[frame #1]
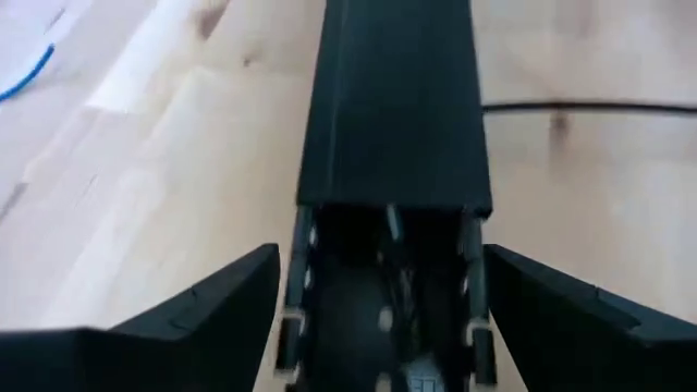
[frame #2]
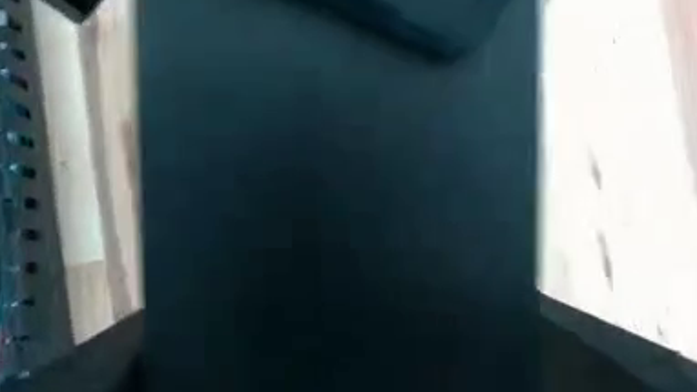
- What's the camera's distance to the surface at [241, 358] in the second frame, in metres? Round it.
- 0.08 m
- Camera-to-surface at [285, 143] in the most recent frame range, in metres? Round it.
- 0.08 m
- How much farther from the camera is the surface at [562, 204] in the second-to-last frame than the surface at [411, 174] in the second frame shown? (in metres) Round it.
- 0.05 m
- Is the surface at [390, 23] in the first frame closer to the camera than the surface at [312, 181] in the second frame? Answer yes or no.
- no
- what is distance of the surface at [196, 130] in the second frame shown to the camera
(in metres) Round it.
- 0.08 m
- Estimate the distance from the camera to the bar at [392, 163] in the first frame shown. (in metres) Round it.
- 0.09 m
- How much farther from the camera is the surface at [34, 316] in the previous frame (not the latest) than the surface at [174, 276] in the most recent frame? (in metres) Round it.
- 0.06 m
